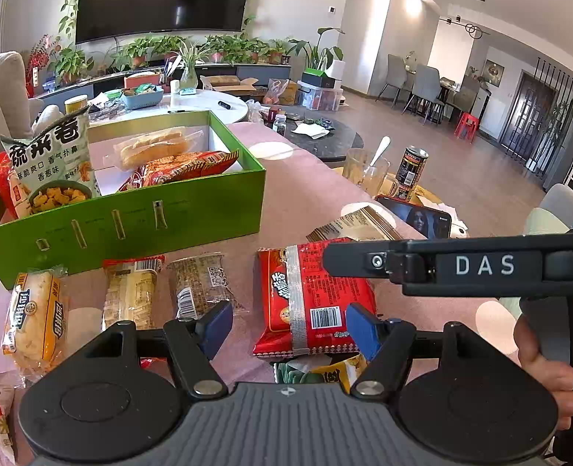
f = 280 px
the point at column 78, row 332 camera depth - 155mm
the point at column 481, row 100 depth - 4021mm
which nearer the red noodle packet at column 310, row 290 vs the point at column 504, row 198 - the red noodle packet at column 310, row 290
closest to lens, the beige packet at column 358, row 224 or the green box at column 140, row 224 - the green box
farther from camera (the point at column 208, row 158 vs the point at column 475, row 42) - the point at column 475, row 42
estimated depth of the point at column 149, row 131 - 334mm
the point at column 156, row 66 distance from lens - 1834mm
